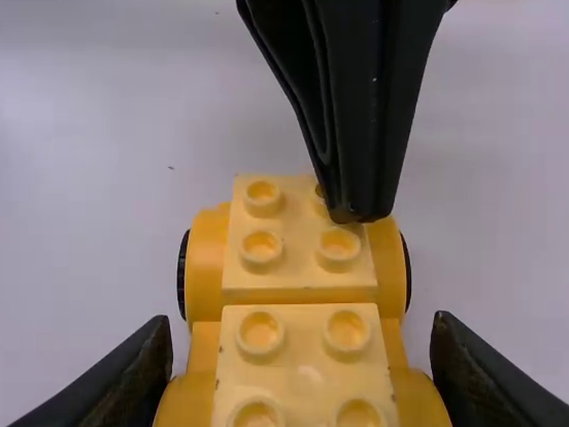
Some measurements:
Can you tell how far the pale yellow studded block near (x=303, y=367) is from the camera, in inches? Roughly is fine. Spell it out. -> Three inches
